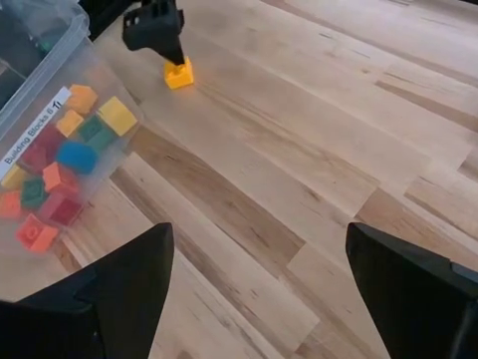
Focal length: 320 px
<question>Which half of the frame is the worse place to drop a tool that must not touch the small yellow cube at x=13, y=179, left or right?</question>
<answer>left</answer>
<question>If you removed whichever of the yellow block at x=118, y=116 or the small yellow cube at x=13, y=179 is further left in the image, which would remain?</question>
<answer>the yellow block</answer>
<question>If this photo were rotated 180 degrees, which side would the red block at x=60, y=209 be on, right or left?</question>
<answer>right</answer>
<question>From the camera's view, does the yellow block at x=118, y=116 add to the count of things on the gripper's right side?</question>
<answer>no</answer>
